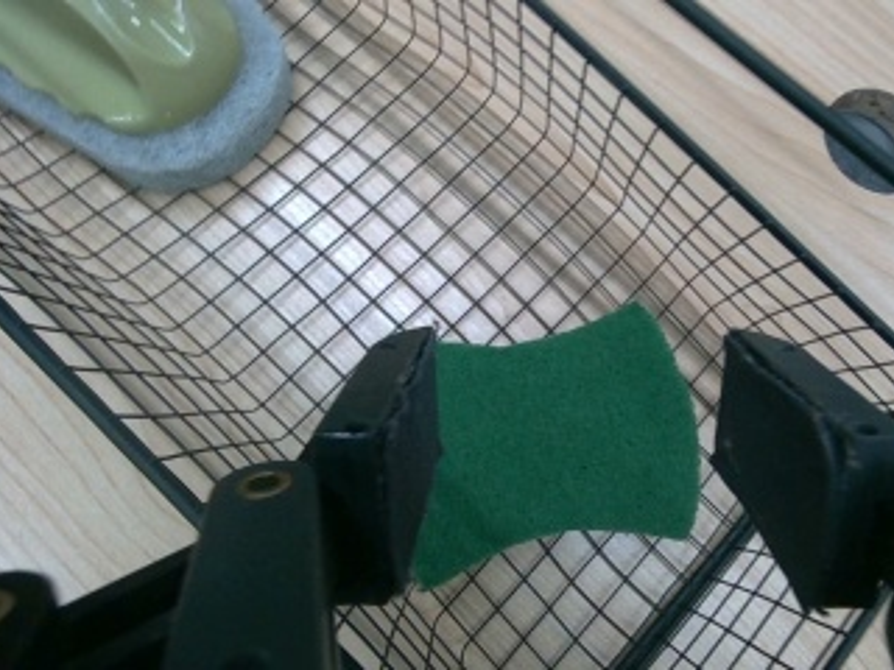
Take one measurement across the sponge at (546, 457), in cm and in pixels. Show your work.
Physical size ≈ 5.7 cm
Opposite edges: (523, 344), (561, 530)
Size in the image = √((561 − 523)² + (530 − 344)²) = 190 px
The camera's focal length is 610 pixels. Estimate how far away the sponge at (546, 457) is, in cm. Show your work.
Depth = focal length × physical size / size in the image = 610 × 5.7 / 190 = 18.3 cm
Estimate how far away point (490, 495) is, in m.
0.18
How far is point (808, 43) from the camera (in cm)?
26.3
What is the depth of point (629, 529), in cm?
18.2
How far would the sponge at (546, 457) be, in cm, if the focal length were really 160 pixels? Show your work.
Depth = focal length × physical size / size in the image = 160 × 5.7 / 190 = 4.8 cm
